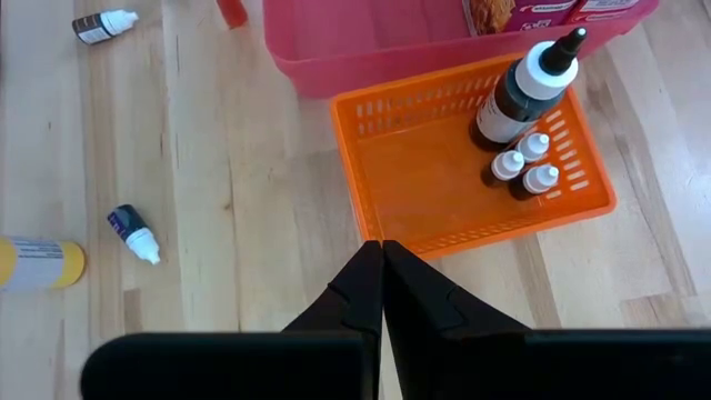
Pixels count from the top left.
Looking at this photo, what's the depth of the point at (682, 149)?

27.6 centimeters.

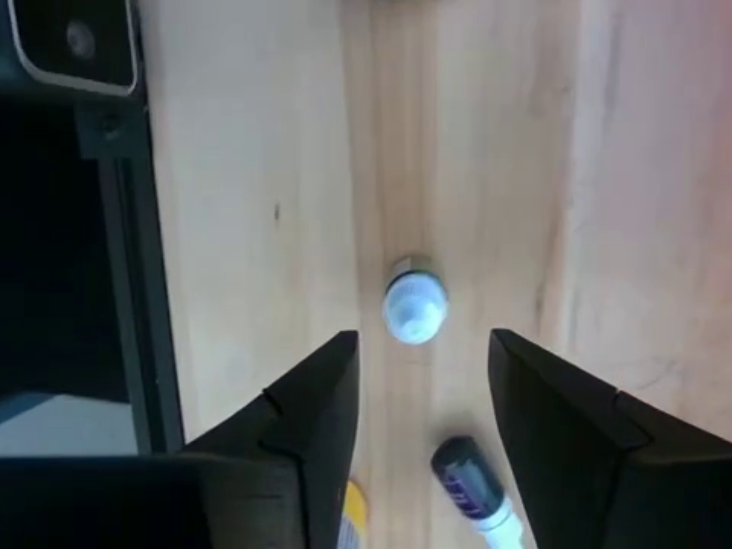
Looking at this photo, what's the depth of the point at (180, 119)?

17.0 centimeters.

